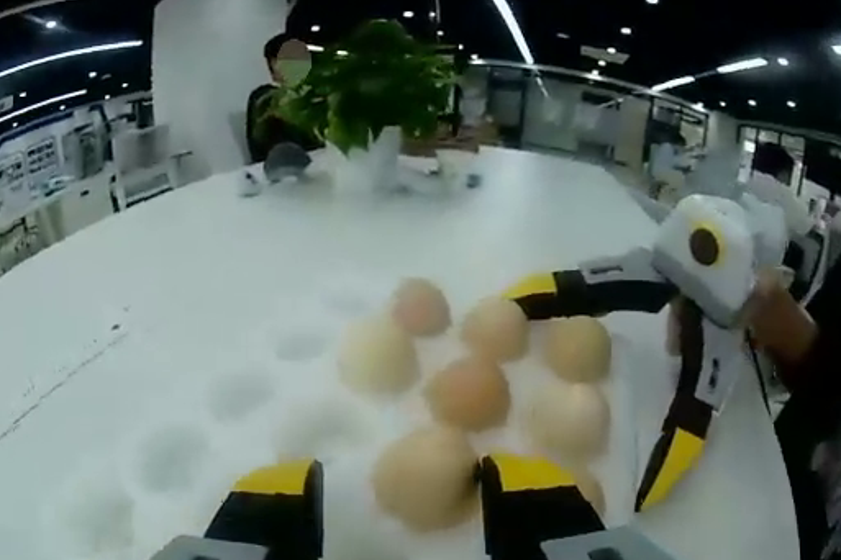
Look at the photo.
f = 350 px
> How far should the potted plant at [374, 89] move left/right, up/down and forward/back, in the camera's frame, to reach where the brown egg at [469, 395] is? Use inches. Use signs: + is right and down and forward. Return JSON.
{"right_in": 2.6, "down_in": 14.7, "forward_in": -12.9}
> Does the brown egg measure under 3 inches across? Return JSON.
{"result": true}
